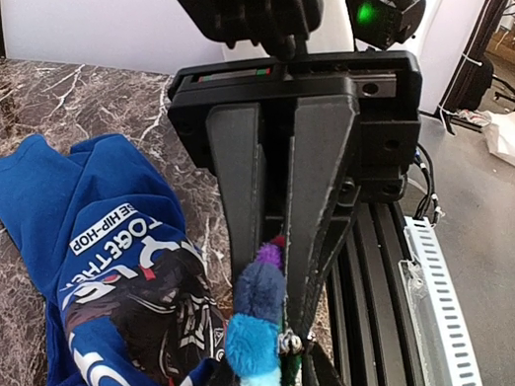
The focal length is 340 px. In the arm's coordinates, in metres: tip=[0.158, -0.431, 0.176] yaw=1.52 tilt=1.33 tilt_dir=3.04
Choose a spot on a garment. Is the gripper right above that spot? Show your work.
Garment: pixel (92, 218)
Going straight down, the gripper lands at: (267, 359)
Gap right in the image ≈ -0.118 m
Gap up in the image ≈ 0.130 m
Image right, in the arm's axes = (cos(yaw), sin(yaw)) = (cos(1.52), sin(1.52)) = (0.051, 0.999)
Image up, in the arm's axes = (-sin(yaw), cos(yaw)) = (-0.999, 0.051)
Move = gap right · image right + gap up · image up = -0.118 · (0.051, 0.999) + 0.130 · (-0.999, 0.051) = (-0.136, -0.111) m
New position = tip + move = (0.158, -0.431) + (-0.136, -0.111) = (0.022, -0.542) m
Distance to move = √((-0.136)² + (-0.111)²) = 0.176 m
Lined up (within 0.02 m)? 0.176 ≥ 0.02, so no
